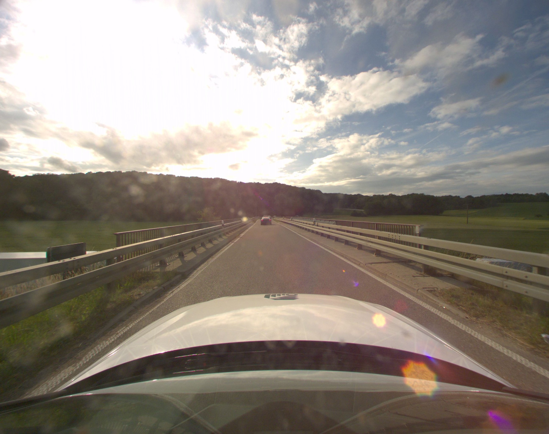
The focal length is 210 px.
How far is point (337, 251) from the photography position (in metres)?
7.81

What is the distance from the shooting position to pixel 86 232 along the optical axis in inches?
2356

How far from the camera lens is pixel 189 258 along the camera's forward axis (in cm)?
673

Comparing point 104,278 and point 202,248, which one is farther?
point 202,248

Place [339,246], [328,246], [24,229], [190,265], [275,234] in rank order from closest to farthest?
[190,265] < [339,246] < [328,246] < [275,234] < [24,229]

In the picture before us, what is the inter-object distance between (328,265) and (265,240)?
20.5 ft

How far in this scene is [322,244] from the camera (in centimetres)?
958

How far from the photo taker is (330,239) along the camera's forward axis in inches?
415

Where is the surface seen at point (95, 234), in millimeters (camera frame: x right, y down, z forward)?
(-50177, 5136, 56314)

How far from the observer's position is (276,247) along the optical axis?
30.6ft

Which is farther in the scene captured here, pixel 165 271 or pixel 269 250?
pixel 269 250

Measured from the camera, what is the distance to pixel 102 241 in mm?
45060

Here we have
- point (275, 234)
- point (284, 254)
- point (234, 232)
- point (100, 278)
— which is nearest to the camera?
point (100, 278)

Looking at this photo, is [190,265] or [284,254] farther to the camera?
[284,254]

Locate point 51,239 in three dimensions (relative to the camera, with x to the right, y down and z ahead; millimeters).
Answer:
(-53129, 5459, 48028)

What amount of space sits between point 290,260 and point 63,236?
7242 cm

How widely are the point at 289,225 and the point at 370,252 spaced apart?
61.8 feet

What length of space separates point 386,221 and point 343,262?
303 centimetres

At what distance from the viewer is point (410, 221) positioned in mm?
6613

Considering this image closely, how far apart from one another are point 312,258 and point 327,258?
480mm

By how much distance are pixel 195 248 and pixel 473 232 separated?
325 feet

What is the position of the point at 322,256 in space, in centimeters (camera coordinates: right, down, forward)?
(149, 137, 702)

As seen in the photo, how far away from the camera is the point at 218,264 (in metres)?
6.27
